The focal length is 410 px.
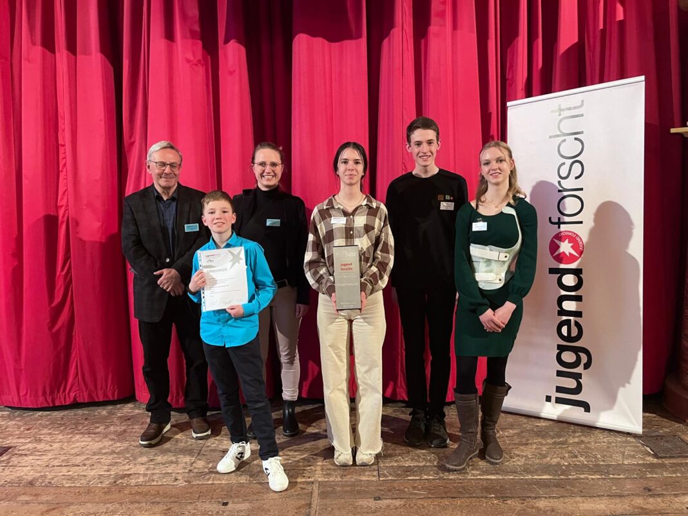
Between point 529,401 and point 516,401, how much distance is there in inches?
2.8

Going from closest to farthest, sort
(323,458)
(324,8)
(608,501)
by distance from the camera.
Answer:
(608,501) < (323,458) < (324,8)

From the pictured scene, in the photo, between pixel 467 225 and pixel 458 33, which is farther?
pixel 458 33

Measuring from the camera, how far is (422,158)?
205cm

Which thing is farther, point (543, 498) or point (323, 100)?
point (323, 100)

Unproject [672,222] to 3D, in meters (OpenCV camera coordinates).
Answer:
(2.17, -0.23, 2.68)

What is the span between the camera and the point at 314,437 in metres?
2.29

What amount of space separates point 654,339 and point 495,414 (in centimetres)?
147

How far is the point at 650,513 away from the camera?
163 centimetres

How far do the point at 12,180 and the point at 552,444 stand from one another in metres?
3.65

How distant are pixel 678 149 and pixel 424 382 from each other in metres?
2.26

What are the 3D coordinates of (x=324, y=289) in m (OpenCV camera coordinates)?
(-0.09, 0.15, 1.88)

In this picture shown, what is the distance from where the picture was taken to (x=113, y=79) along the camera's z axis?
107 inches

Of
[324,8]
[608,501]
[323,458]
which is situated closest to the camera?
[608,501]

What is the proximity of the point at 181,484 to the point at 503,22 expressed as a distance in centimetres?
335

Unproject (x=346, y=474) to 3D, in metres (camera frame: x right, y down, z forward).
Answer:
(0.01, 1.02, 1.92)

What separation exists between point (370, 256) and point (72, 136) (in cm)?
219

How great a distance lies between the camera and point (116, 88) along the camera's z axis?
2.78 metres

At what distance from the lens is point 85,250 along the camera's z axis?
2.64m

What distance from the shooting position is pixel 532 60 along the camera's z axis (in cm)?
276

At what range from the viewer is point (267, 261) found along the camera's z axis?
205 centimetres

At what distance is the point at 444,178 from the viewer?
2104mm

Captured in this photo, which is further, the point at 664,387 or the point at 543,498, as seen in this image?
the point at 664,387
